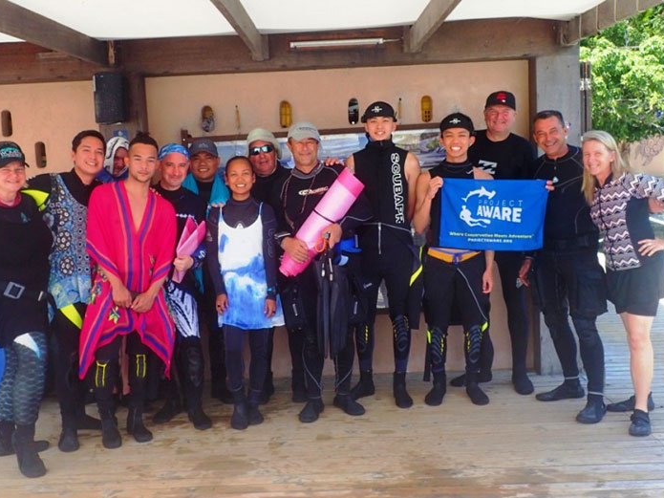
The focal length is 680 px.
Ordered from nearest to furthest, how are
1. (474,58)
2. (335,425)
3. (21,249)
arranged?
(21,249), (335,425), (474,58)

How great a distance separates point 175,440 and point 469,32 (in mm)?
3460

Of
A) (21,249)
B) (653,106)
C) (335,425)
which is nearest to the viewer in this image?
(21,249)

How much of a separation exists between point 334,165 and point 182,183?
39.7 inches

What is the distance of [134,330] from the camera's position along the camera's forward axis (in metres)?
3.95

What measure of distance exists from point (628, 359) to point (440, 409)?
1.98m

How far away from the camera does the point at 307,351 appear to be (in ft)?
14.2

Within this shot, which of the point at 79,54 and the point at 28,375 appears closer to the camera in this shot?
the point at 28,375

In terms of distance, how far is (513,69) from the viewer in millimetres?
5172

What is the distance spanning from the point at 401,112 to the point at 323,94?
611 millimetres

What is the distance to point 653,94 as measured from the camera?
12.0 meters

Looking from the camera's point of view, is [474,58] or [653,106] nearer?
[474,58]

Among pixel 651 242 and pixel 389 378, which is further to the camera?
pixel 389 378

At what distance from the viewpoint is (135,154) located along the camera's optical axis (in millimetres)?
3879

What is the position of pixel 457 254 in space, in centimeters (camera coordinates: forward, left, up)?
(449, -82, -4)

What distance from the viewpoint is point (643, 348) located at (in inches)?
158

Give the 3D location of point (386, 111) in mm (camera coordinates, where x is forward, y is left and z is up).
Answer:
(4235, -337, 853)

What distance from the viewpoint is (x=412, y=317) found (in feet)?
14.7

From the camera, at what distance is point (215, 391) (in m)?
4.76

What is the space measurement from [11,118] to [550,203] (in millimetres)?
4011

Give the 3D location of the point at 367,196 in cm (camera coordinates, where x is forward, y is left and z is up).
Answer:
(437, -23, 34)

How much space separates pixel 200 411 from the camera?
4.29 meters

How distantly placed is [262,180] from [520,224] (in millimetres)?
1706
